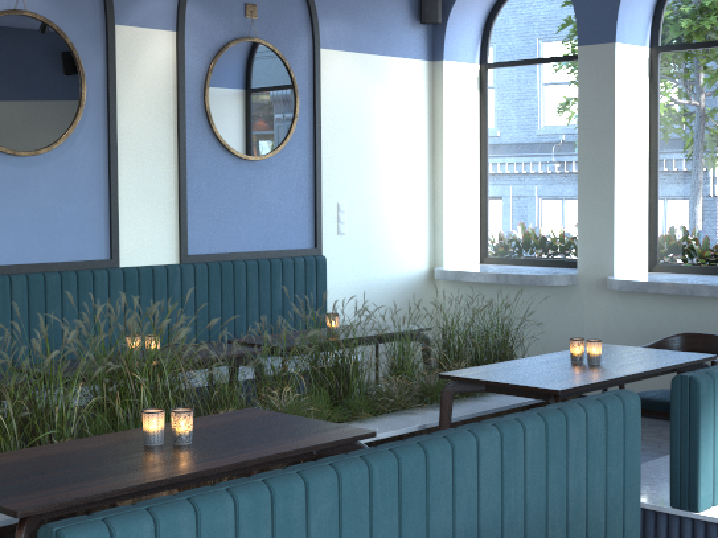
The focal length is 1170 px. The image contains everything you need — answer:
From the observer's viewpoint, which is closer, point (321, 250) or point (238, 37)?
point (238, 37)

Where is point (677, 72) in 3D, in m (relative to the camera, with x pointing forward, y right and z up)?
(8.58, 2.35, 1.45)

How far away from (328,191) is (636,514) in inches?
204

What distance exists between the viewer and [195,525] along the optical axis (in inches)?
102

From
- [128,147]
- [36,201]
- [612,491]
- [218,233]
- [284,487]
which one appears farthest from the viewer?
[218,233]

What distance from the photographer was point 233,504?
8.75ft

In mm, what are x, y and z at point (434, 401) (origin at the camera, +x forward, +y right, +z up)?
(6229, 400, -701)

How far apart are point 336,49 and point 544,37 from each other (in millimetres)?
1782

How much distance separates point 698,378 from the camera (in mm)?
4237

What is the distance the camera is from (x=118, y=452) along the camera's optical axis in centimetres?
396

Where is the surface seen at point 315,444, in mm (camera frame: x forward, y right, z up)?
(4050, -150, -605)

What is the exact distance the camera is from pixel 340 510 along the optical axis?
2918 mm

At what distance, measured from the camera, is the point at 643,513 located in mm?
4457

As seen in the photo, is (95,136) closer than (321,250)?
Yes

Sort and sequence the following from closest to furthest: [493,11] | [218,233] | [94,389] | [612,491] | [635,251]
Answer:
[612,491], [94,389], [218,233], [635,251], [493,11]

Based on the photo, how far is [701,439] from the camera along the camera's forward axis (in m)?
4.24

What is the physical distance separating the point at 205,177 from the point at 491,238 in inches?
115

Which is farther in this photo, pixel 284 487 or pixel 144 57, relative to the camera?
pixel 144 57

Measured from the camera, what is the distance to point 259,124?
8245 mm

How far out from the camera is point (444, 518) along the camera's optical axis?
320 cm

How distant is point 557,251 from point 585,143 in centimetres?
114

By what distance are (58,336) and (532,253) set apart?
411cm

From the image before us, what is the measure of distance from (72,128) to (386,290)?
3.07m
